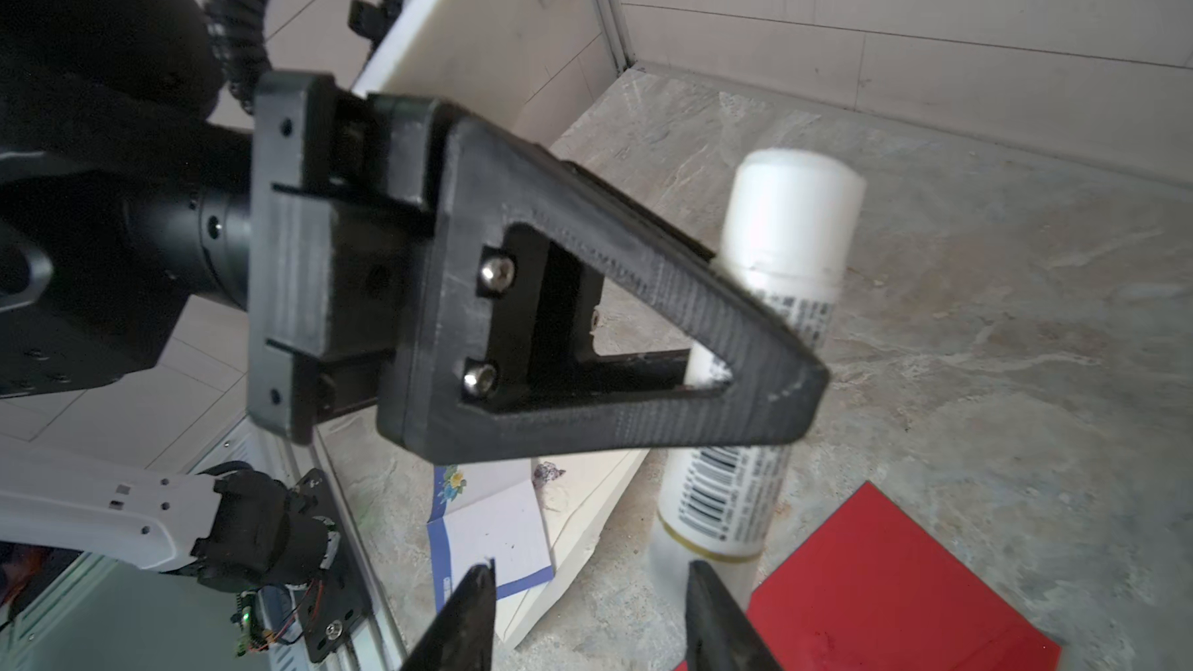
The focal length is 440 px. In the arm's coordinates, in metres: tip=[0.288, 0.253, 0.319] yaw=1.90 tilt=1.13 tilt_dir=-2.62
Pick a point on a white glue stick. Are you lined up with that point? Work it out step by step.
White glue stick: pixel (795, 206)
Going straight down, the gripper lands at: (726, 654)
Gap right in the picture: about 0.057 m
Gap up in the picture: about 0.049 m
Picture right, in the arm's axes = (cos(yaw), sin(yaw)) = (cos(1.90), sin(1.90)) = (-0.323, 0.946)
Picture up, in the arm's axes = (-sin(yaw), cos(yaw)) = (-0.946, -0.323)
Move = gap right * picture right + gap up * picture up = 0.057 * (-0.323, 0.946) + 0.049 * (-0.946, -0.323) = (-0.065, 0.038) m
New position = tip + move = (0.288, 0.253) + (-0.065, 0.038) = (0.223, 0.291) m
Distance to move = sqrt((-0.065)^2 + 0.038^2) = 0.075 m
Lined up (within 0.02 m)? 0.075 >= 0.02, so no
